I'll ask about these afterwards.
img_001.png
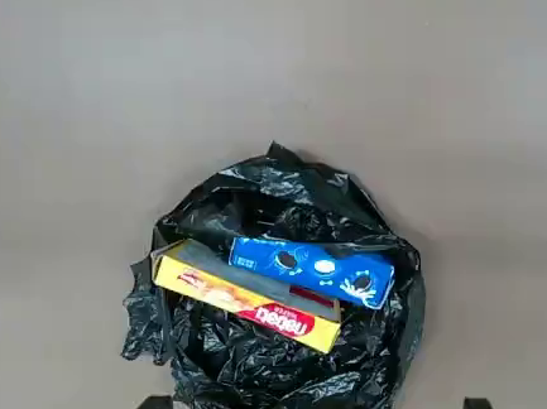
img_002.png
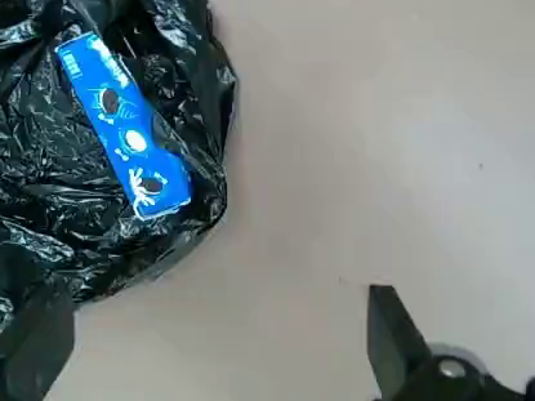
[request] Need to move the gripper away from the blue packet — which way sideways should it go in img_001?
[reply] Left.
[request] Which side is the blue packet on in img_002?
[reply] Left.
